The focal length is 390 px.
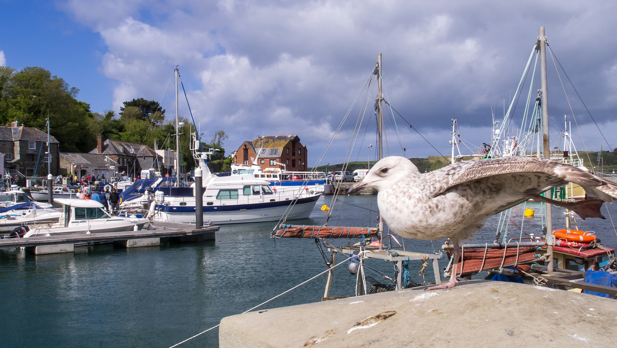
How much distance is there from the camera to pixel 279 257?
1816cm

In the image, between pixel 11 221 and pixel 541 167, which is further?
pixel 11 221

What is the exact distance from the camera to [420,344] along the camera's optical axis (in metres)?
2.15

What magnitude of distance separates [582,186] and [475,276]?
12.6 m

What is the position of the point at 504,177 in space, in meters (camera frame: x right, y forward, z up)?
(1.69, 3.41, -0.03)

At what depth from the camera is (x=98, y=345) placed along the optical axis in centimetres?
926

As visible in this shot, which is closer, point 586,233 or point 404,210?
point 404,210

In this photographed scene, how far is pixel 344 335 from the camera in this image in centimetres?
241

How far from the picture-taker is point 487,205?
11.8 ft

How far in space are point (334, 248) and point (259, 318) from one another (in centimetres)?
439

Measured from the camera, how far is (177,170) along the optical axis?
2967cm

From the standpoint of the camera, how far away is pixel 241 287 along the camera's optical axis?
45.0ft

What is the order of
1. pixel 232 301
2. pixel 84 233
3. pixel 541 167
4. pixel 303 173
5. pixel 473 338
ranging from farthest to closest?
pixel 303 173 → pixel 84 233 → pixel 232 301 → pixel 541 167 → pixel 473 338

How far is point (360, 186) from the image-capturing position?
3.64 meters

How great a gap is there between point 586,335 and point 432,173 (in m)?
1.69

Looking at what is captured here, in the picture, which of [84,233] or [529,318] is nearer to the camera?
[529,318]

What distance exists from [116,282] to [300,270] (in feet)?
22.1

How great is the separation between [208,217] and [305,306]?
27862mm

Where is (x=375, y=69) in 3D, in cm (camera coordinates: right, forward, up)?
(205, 1202, 318)

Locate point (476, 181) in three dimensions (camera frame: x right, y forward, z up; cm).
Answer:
(148, 347, -7)

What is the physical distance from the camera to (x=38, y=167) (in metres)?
59.6

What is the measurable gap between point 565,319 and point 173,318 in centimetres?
1046

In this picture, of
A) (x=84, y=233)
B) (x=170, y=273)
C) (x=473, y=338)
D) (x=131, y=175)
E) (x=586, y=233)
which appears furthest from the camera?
(x=131, y=175)
